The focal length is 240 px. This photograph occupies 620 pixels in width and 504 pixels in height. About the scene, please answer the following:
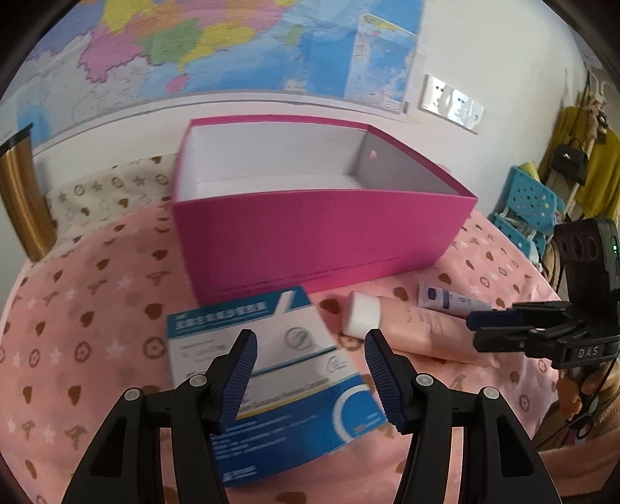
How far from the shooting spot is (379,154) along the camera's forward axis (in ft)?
1.143

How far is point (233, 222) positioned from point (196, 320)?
80 mm

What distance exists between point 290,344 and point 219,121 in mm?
299

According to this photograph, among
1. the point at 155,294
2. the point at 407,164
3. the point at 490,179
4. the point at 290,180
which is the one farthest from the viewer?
the point at 490,179

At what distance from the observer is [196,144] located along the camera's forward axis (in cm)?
27.3

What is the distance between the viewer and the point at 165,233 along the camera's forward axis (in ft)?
0.805

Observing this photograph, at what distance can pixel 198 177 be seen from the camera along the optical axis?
12.41 inches

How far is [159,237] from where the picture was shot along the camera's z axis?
0.240m

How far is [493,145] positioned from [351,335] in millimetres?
757

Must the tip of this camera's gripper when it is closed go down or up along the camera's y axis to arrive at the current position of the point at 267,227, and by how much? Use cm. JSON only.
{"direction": "up", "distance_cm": 6.3}

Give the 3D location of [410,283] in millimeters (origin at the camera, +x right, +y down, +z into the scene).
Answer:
(111, 12, 250)

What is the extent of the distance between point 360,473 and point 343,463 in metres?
0.014

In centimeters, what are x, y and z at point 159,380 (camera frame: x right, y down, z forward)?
(-11.0, 7.8, 13.5)

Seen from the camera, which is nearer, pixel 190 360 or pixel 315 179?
pixel 190 360

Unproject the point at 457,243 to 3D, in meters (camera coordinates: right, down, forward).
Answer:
(0.233, -0.047, 0.328)

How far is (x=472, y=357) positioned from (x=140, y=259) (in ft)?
1.128

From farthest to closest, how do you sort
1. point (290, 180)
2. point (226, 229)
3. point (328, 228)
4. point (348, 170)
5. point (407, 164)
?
point (348, 170) > point (290, 180) > point (407, 164) > point (328, 228) > point (226, 229)

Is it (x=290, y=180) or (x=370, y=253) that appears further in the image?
(x=290, y=180)

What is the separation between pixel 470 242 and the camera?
341 millimetres

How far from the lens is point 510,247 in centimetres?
37.1

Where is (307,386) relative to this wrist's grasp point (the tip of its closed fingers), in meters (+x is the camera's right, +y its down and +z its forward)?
(-0.002, 0.034, 0.003)

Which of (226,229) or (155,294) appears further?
(155,294)

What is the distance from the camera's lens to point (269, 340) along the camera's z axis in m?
0.159

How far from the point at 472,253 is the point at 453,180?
0.142 m

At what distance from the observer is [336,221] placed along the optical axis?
16.4 cm

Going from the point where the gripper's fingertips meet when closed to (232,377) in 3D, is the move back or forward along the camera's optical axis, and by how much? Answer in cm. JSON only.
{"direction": "back", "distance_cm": 5.1}

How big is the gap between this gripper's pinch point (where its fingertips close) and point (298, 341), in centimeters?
3.6
